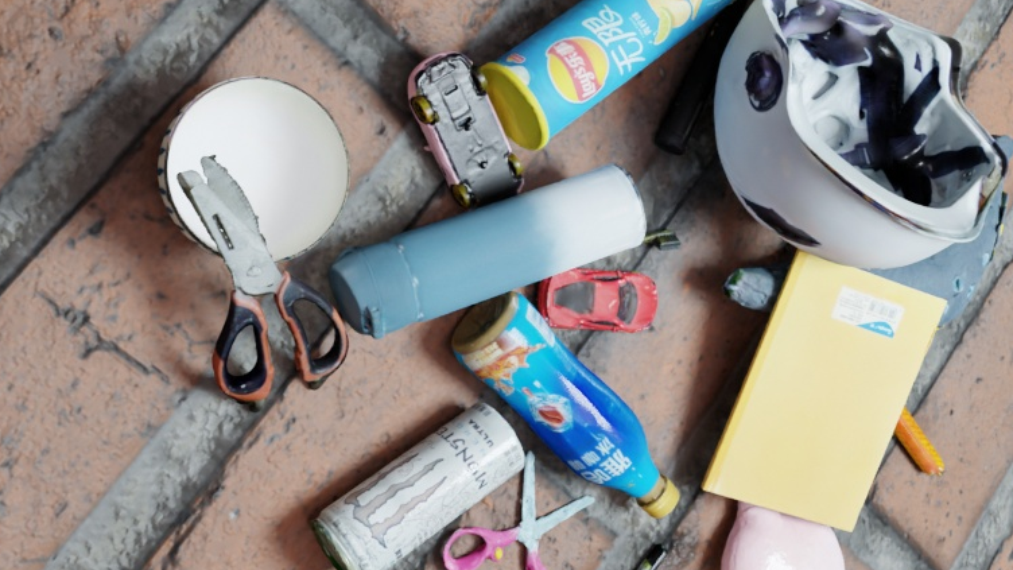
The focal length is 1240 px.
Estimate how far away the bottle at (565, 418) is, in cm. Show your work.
Endpoints: (471, 308), (672, 509)
Physical size: about 21.1 cm
Apparent size = sqrt((672 - 471)^2 + (509 - 308)^2) = 284 px
Distance = focal length * physical size / apparent size = 1240 * 21.1 / 284 = 92.1 cm
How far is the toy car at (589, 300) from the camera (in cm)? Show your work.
Endpoints: (536, 296), (658, 303)
Physical size: about 9.2 cm
Apparent size = sqrt((658 - 536)^2 + (303 - 296)^2) = 122 px
Distance = focal length * physical size / apparent size = 1240 * 9.2 / 122 = 93.5 cm
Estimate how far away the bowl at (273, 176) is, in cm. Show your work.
Endpoints: (158, 168), (348, 168)
Physical size: about 12.1 cm
Apparent size = 348 - 158 = 190 px
Distance = focal length * physical size / apparent size = 1240 * 12.1 / 190 = 79.0 cm
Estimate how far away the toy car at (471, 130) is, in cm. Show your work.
Endpoints: (430, 56), (496, 201)
Physical size: about 11.3 cm
Apparent size = sqrt((496 - 430)^2 + (201 - 56)^2) = 159 px
Distance = focal length * physical size / apparent size = 1240 * 11.3 / 159 = 88.1 cm
